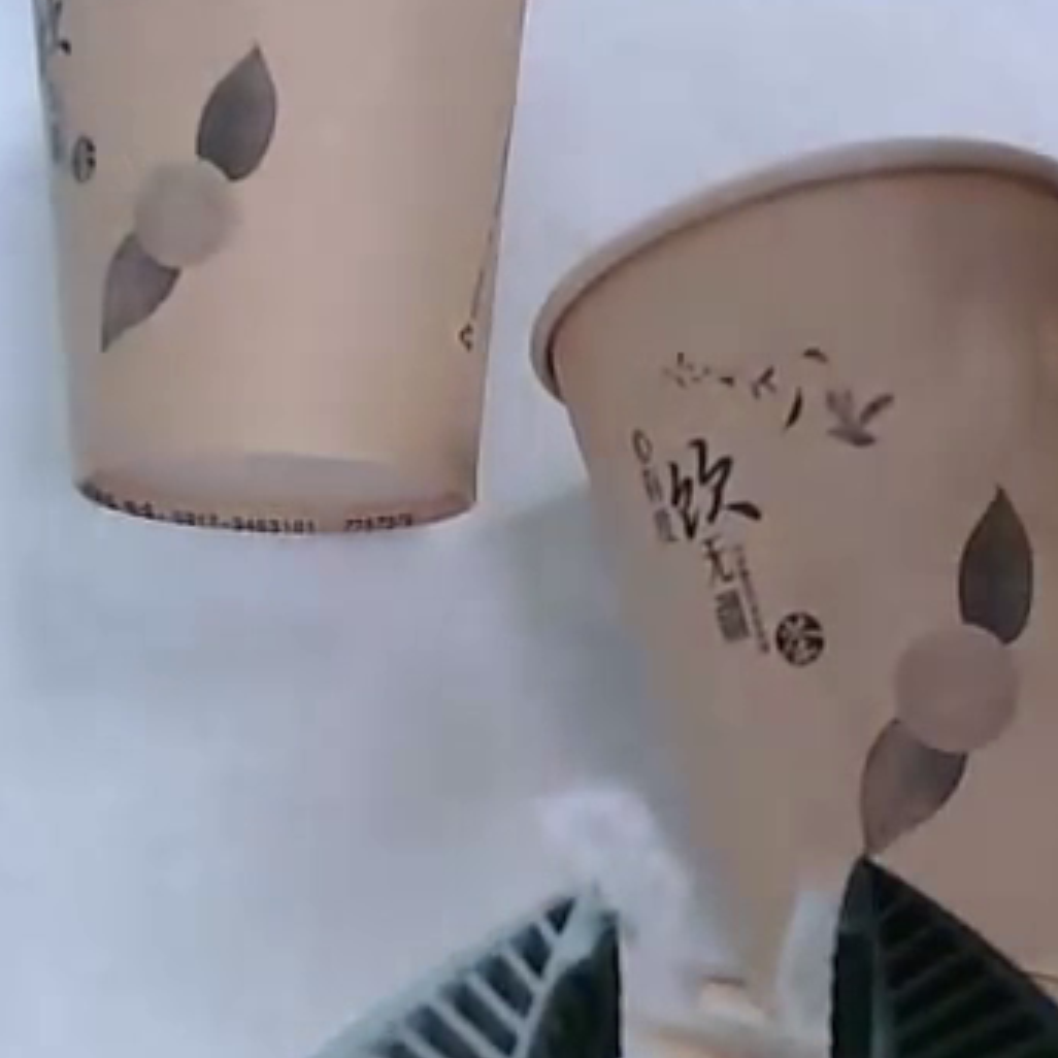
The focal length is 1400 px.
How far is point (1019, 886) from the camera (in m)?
0.143
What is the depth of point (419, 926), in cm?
21.4
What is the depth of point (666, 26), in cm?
23.1
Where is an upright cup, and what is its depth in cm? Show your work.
Pixel: (270, 190)
Endpoints: (57, 221), (499, 221)
Size in pixels = 499 − 57 = 442 px
Real size ≈ 5.3 cm
Distance from the camera = focal length × real size / size in pixels = 1400 × 5.3 / 442 = 16.8 cm
